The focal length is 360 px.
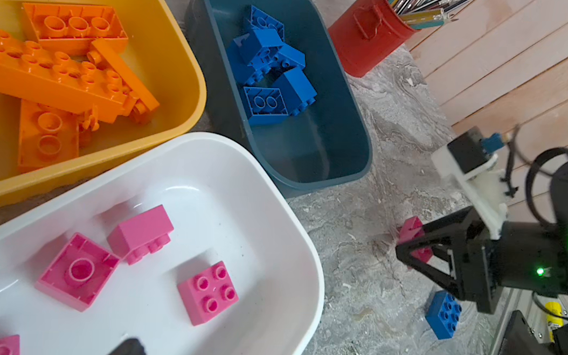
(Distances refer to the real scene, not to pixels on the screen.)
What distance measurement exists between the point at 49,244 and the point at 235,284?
0.136 metres

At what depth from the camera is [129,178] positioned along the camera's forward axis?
24.9 cm

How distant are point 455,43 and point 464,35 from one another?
2.4 cm

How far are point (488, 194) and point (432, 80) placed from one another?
52.6cm

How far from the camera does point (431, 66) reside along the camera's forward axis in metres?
0.762

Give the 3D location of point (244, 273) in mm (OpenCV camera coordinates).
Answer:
(-31, 76, 327)

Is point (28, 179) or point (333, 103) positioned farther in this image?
point (333, 103)

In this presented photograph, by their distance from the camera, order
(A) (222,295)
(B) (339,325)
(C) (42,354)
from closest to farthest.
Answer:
(C) (42,354) → (A) (222,295) → (B) (339,325)

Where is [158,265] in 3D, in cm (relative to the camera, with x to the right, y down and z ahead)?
(-9.1, 6.0, 29.0)

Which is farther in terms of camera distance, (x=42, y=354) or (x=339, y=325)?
(x=339, y=325)

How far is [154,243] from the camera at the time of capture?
0.890 ft

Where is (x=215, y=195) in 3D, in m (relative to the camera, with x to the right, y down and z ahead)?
(-0.055, 0.013, 0.316)

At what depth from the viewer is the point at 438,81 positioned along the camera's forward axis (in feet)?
2.505

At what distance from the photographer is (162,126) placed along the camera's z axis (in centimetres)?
31.2

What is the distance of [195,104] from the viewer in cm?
28.1

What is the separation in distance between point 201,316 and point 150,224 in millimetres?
72

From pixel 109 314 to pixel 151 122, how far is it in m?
0.138

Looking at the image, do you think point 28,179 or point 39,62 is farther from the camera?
point 39,62

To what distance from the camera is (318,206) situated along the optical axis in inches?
16.17

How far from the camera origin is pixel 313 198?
0.411m

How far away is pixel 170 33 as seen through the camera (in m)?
0.296

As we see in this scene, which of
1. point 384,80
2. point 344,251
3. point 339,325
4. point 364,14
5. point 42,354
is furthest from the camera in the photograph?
point 384,80

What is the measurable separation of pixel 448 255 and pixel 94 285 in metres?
0.324
